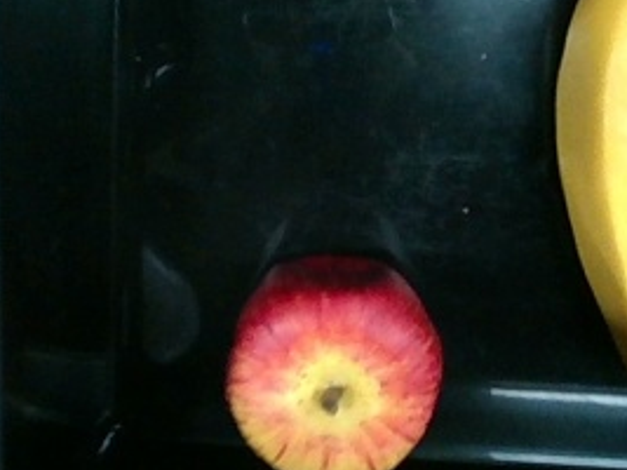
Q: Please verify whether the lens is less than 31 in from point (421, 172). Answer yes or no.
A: yes
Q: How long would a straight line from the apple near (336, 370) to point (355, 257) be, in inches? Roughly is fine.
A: 3 in
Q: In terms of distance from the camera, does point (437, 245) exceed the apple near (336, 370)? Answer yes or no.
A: yes
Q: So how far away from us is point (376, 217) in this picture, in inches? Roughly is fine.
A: 13 in
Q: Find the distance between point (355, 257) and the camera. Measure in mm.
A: 323 mm
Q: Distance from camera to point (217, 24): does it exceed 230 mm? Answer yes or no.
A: yes
